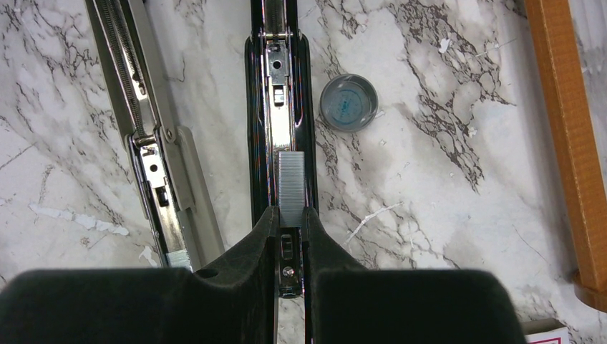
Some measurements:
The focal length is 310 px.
**Question:** What's nearer the camera in this picture, point <255, 34> or point <64, 90>? Reply in plain English.
**Answer:** Comparing point <255, 34> and point <64, 90>, the smaller distance from the camera belongs to point <255, 34>.

**Question:** Find the distance between point <41, 34> and the camera. Reply in plain English.
**Answer:** The camera sees point <41, 34> at a depth of 7.1 inches.

**Question:** Point <43, 138> closer than 4 inches to the lens? Yes or no?
**Answer:** No.

